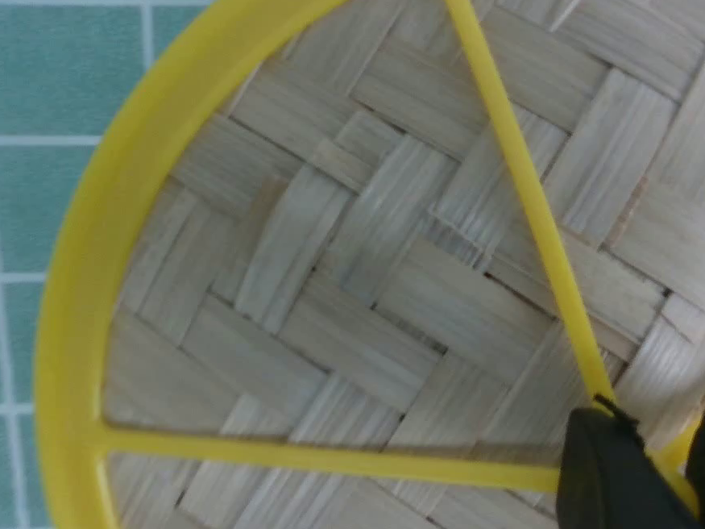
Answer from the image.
> How far away from the viewer does point column 267, row 382 sit? (Unit: centimeters)
13.7
> In this picture, how far from the camera is point column 620, row 528? (Unit: centimeters)
8.4
> Estimate the camera's range to point column 443, row 488. (Unit: centimeters)
13.3
> From where this photo was taken, how far away is point column 418, row 486? (Unit: centimeters)
13.3
> From the camera's point of view, is point column 367, row 484 more than 8cm away?
Yes.
> What's the as-the-crow-flies distance from point column 64, row 424 to point column 367, row 484? (Unit: centimeters)
6.0
> Depth check: which is nearer the camera, point column 561, row 494 or point column 64, row 424?
point column 561, row 494
> In three-dimensional space, how far apart are point column 418, row 486 and point column 443, row 488? (Unit: centimeters)
0.5
